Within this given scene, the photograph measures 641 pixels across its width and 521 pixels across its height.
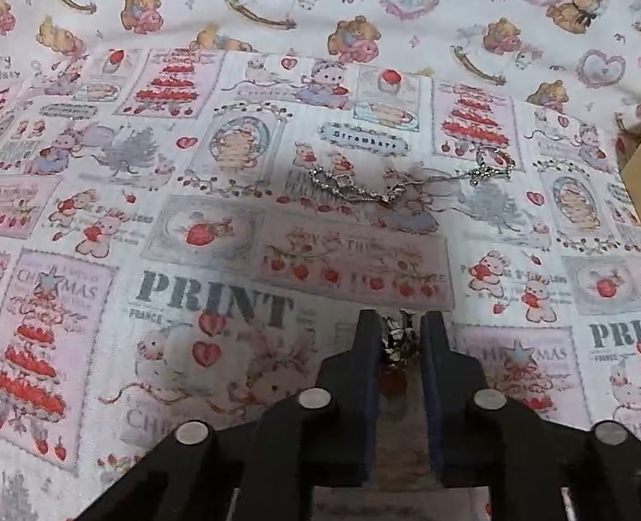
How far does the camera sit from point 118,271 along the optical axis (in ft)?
0.434

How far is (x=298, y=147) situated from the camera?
0.591 ft

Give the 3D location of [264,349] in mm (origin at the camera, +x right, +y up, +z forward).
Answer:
(-18, -28, 125)

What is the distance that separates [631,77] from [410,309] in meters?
0.222

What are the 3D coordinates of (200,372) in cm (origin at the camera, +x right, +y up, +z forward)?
(-3.8, -3.5, 11.8)

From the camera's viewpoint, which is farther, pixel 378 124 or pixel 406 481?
pixel 378 124

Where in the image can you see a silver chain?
(355, 186)

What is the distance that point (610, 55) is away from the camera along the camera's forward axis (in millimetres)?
174

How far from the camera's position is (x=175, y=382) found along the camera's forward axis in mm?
115

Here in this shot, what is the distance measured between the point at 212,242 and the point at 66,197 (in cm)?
7.8

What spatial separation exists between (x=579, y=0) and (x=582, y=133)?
0.306 ft

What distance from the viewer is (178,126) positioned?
184 mm

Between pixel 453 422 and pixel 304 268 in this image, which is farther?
pixel 304 268

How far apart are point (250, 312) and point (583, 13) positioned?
231mm

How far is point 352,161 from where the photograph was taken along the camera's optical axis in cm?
18.0

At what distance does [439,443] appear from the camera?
0.070m

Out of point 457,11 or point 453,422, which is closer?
point 453,422

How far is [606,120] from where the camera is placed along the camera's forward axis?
0.217 metres
